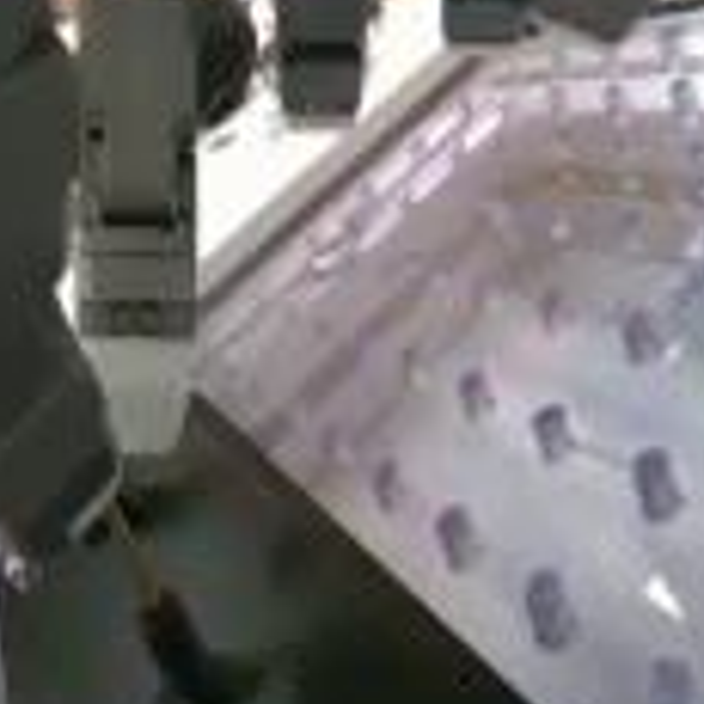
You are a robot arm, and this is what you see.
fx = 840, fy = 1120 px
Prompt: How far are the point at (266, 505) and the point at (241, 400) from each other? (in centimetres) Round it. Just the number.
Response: 7

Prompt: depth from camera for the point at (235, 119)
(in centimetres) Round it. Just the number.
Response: 87

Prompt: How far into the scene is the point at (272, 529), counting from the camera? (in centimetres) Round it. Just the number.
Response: 17

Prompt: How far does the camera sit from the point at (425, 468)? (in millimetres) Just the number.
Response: 180

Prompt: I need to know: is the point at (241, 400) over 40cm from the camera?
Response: No

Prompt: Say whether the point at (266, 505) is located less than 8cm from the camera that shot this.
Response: No

